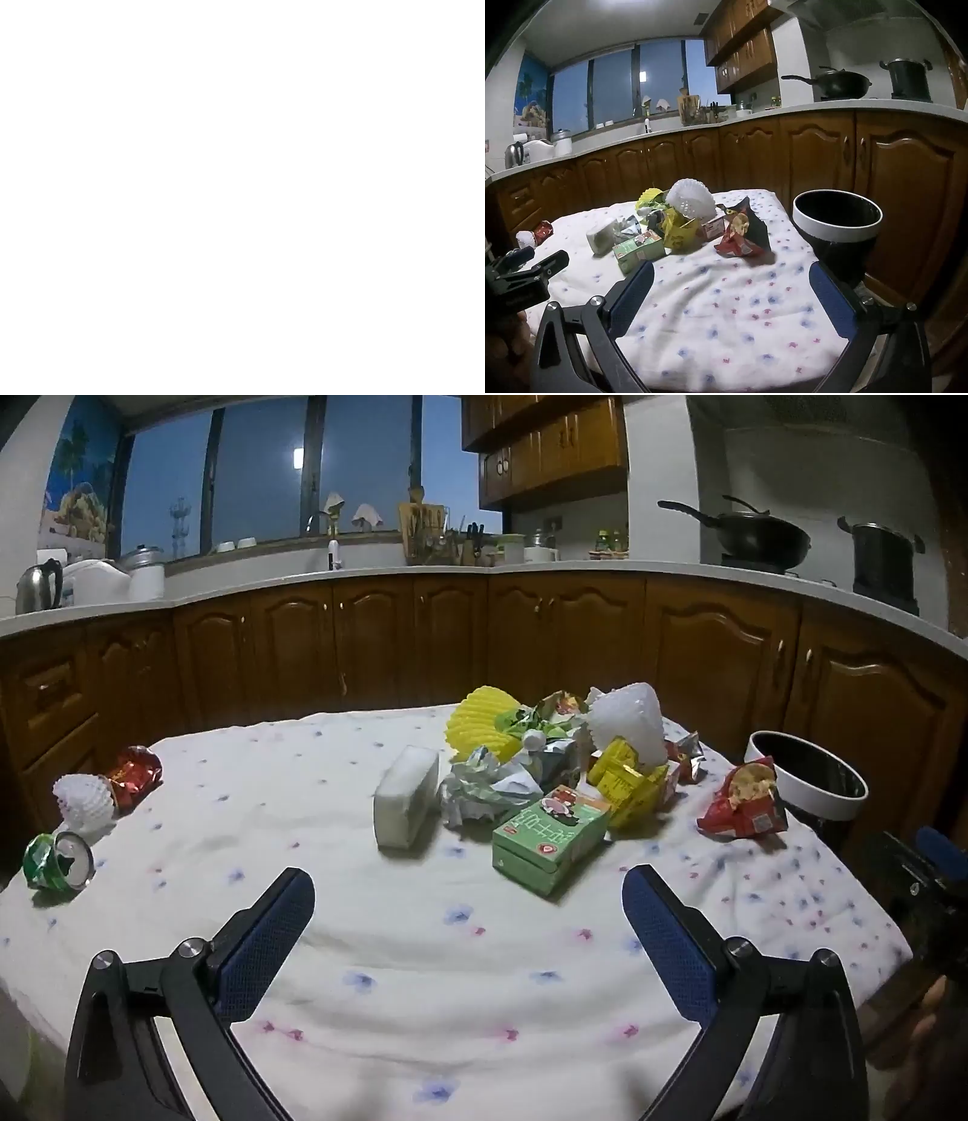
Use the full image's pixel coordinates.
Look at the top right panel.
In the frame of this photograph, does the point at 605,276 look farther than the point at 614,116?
No

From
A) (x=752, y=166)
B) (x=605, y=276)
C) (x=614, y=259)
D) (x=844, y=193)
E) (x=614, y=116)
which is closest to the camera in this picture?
(x=605, y=276)

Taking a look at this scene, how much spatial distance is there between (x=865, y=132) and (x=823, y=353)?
66.2cm

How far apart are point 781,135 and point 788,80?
57.8 cm

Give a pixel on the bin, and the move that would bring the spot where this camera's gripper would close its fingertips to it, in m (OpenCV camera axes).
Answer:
(836, 217), offset (0.276, -0.010, 0.297)

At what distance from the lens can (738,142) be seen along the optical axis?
1.364 metres

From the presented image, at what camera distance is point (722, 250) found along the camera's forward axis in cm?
28.6

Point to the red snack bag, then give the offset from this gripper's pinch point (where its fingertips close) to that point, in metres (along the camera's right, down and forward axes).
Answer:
[742,236], offset (0.014, 0.001, 0.113)

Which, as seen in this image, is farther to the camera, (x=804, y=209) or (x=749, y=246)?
(x=804, y=209)

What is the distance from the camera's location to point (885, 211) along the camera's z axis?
485 millimetres

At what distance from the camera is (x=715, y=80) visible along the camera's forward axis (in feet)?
6.751

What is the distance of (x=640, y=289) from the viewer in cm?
8.4

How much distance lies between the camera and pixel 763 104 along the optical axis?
1.769 meters

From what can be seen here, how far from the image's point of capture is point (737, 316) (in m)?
0.175

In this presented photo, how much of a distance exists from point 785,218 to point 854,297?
310 millimetres

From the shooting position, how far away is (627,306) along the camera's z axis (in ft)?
0.225

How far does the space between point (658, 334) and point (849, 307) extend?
179 mm

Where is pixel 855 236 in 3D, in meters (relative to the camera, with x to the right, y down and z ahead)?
(0.207, 0.047, 0.254)

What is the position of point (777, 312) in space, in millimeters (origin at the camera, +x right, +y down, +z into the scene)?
(50, 112, 172)
